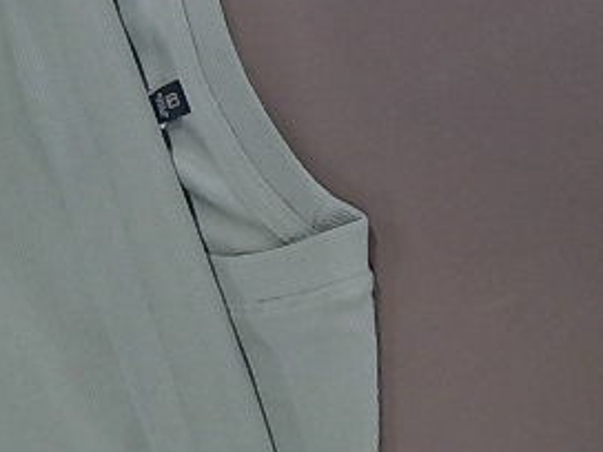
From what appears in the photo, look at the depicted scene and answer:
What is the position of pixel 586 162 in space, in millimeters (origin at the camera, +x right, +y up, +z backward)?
(95, 21, -333)

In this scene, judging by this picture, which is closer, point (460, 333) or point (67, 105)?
point (460, 333)

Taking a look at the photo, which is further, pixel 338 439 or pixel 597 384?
pixel 338 439

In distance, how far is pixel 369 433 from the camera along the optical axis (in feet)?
1.213

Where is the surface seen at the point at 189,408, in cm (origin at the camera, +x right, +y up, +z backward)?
(-4.1, -6.9, -39.9)

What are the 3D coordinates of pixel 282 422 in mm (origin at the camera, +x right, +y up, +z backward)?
(-6, -72, -384)

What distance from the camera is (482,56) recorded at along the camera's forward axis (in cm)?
34.9

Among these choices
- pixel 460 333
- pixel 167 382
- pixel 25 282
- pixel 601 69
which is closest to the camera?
pixel 601 69

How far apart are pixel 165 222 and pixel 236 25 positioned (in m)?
0.080

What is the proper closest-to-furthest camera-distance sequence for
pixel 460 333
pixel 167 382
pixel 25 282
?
pixel 460 333 < pixel 167 382 < pixel 25 282

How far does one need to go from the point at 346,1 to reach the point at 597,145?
0.107 m

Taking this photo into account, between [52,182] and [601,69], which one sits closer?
[601,69]

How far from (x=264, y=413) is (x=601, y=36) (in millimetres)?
183

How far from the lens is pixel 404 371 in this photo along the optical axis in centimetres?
36.5

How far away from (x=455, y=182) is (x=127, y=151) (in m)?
0.135

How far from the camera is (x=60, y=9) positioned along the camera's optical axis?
0.426 meters

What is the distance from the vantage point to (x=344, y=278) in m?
0.369

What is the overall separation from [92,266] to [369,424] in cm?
13.1

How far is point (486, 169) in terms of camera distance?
1.145 ft

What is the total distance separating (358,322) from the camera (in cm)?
36.9

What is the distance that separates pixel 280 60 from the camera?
386 mm

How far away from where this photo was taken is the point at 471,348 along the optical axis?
35.3 centimetres
